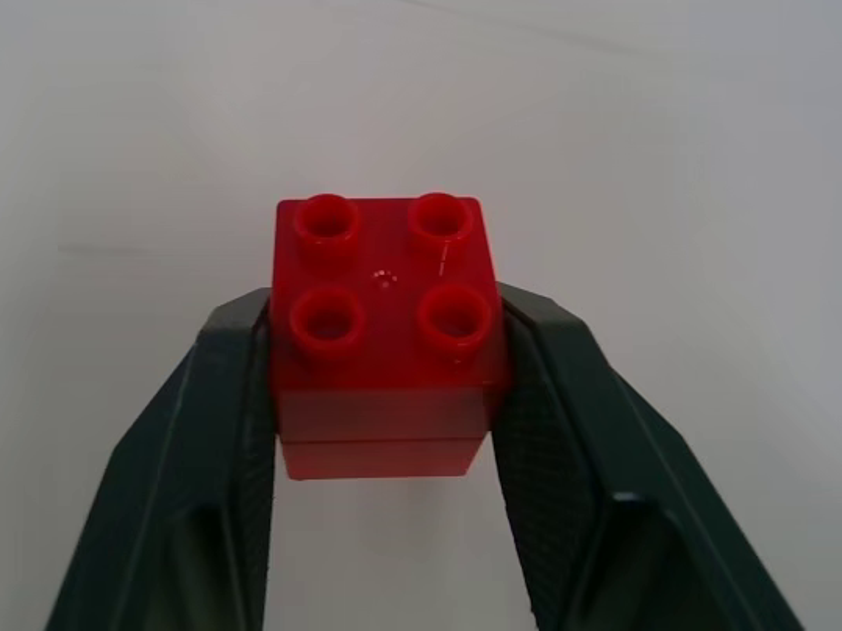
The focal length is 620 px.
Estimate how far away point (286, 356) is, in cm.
7.7
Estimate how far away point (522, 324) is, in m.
0.08
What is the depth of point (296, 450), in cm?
8.9
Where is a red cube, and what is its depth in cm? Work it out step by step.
Location: (385, 335)
Endpoints: (273, 337), (504, 332)
Apparent span = √((504 - 273)² + (337 - 332)²) = 231 px
Real span ≈ 2.9 cm
Distance from the camera = focal length × real span / apparent span = 620 × 2.9 / 231 = 7.8 cm
